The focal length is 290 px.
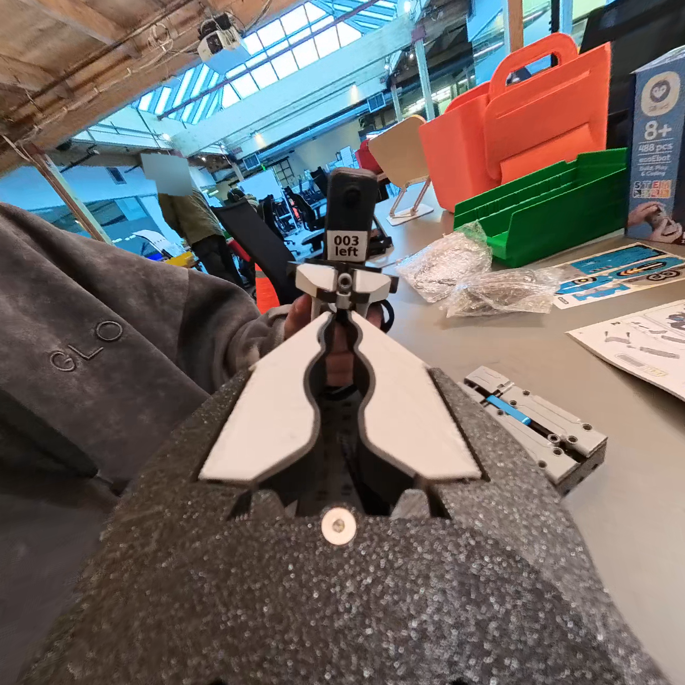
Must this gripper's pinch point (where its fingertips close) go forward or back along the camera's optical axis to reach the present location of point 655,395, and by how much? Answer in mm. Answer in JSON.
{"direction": "forward", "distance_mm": 100}

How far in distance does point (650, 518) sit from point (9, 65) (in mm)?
6047

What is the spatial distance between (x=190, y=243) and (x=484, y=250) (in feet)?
9.169

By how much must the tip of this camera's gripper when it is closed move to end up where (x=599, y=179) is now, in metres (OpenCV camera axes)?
(0.401, -0.237, 0.294)

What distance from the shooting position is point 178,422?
0.324 meters

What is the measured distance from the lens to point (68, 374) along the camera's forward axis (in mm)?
257

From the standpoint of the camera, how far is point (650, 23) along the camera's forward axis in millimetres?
864

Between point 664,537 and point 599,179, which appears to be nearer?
point 664,537

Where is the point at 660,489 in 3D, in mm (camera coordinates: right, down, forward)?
(220, 102, 199)

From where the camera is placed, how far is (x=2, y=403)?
20.4cm

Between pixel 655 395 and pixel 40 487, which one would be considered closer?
pixel 40 487

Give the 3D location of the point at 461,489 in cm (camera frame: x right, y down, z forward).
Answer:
(2.5, 3.1, 6.1)

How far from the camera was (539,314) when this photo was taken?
39.6cm

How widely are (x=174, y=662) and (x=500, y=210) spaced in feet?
2.609

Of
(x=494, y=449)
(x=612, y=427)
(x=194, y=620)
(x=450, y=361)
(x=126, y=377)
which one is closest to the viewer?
(x=194, y=620)

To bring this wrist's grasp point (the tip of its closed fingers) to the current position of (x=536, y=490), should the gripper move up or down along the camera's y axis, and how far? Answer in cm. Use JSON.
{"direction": "down", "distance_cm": 4.6}

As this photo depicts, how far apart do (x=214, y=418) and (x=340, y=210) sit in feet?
0.778

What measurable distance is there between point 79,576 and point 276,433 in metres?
0.253

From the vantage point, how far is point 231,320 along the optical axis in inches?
16.71

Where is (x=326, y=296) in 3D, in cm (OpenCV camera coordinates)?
(-0.8, -2.4, 15.0)

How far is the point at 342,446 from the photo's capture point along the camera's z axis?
11.90 inches

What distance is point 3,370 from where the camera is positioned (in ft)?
0.720

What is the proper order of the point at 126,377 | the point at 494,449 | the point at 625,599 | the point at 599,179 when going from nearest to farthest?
1. the point at 494,449
2. the point at 625,599
3. the point at 126,377
4. the point at 599,179

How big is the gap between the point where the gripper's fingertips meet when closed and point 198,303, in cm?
32.6

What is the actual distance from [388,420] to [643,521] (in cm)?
23.7

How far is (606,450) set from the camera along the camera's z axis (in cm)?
23.1
